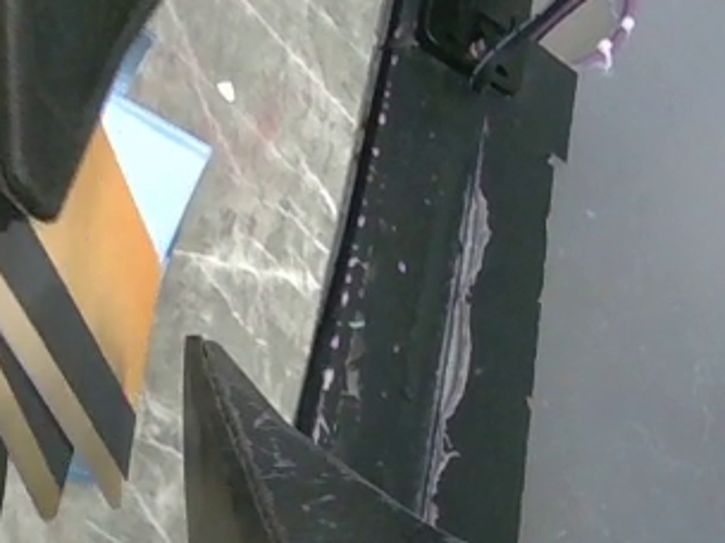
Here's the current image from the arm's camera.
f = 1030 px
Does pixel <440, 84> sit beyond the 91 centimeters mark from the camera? No
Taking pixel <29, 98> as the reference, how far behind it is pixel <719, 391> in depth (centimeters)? Approximately 51 centimeters
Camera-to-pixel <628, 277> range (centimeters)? Approximately 61 centimeters
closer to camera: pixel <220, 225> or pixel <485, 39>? Pixel <220, 225>
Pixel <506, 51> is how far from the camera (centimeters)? Approximately 58 centimeters
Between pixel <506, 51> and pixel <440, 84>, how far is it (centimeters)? Approximately 4 centimeters
